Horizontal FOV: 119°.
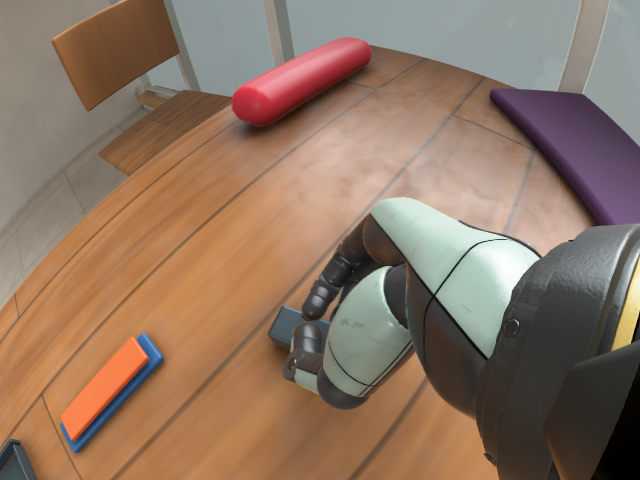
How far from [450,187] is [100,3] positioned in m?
2.746

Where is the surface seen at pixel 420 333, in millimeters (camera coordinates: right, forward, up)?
(25, 72, -23)

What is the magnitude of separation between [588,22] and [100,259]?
32.66 inches

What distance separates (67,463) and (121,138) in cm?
114.8

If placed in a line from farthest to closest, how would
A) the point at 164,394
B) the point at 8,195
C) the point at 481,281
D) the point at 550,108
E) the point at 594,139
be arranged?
the point at 8,195 → the point at 550,108 → the point at 594,139 → the point at 164,394 → the point at 481,281

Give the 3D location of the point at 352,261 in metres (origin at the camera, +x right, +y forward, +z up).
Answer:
(0.018, 0.173, -0.012)

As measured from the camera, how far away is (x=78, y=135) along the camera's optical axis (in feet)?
6.170

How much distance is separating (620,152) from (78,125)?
2.956 m

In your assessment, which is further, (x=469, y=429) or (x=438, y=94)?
(x=438, y=94)

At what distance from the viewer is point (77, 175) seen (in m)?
1.791

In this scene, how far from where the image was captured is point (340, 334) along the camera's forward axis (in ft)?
0.314

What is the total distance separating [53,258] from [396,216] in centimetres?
40.7

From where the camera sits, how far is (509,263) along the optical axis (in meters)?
0.061

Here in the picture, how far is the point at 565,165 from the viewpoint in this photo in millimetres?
270

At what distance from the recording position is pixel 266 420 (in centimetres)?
18.0

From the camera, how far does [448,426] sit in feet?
0.539

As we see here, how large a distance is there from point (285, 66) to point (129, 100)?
254.1 cm

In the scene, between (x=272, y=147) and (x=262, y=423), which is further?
(x=272, y=147)

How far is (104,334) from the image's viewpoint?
225mm

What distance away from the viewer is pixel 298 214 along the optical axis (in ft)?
0.931

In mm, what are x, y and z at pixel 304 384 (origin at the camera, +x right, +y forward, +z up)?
(-7, 122, -62)

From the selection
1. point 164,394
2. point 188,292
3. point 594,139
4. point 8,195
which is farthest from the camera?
point 8,195

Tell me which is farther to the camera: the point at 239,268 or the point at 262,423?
the point at 239,268
